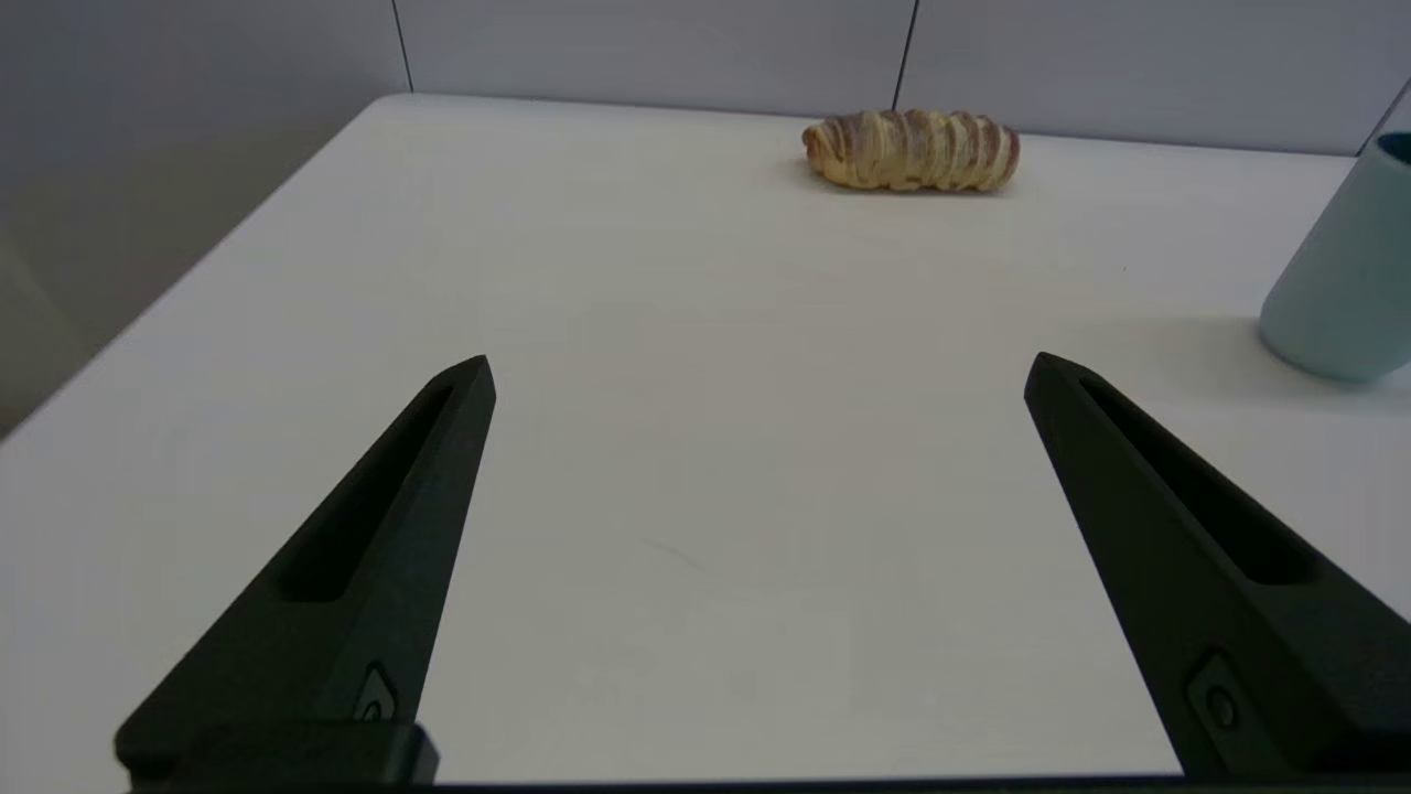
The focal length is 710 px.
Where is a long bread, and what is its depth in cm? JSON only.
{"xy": [913, 150], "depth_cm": 47.6}
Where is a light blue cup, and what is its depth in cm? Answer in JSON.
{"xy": [1341, 281], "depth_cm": 33.7}
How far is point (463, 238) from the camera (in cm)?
42.2
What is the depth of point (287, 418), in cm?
30.3
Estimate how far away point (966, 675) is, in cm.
23.1
